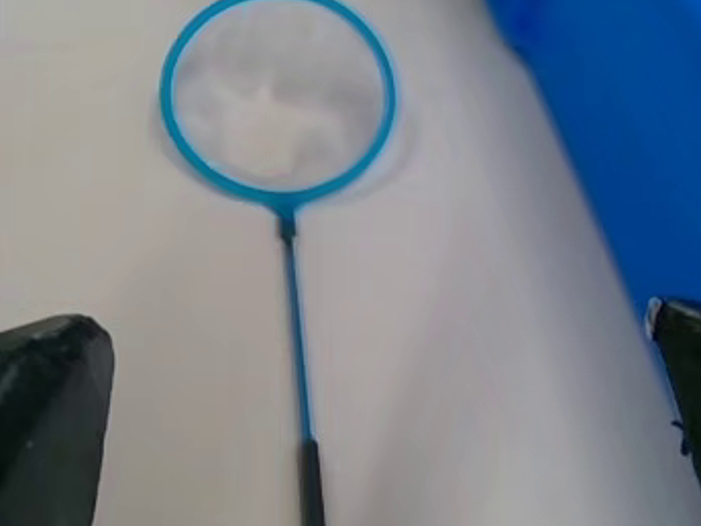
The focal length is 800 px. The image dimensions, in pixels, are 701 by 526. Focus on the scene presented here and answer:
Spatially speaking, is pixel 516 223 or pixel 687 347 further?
pixel 516 223

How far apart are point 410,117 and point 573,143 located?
0.054 m

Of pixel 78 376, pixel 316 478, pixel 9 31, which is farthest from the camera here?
pixel 9 31

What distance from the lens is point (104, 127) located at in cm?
25.1

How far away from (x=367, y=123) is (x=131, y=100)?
77 mm

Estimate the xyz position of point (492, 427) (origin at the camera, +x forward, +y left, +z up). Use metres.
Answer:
(0.207, -0.037, -0.042)

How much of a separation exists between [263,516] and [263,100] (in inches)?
5.37

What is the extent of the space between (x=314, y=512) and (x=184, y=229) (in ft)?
0.303

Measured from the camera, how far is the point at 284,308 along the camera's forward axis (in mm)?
221

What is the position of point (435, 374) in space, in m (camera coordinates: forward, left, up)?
(0.214, -0.023, -0.030)

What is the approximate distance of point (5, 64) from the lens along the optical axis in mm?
264

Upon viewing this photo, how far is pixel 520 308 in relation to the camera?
0.754 feet

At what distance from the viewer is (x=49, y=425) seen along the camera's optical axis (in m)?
0.075

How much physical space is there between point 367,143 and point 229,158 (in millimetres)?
44

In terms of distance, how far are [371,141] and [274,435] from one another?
0.101m

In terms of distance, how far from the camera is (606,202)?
24.6 cm

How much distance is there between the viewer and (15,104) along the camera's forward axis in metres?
0.252

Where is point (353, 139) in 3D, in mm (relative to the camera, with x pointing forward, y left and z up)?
(257, -1, 40)

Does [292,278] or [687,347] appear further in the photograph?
[292,278]

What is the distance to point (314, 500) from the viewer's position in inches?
7.36

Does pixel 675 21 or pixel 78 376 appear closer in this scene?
pixel 78 376

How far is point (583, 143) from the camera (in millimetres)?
257

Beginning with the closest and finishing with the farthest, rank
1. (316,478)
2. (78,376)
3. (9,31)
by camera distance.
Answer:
(78,376) < (316,478) < (9,31)
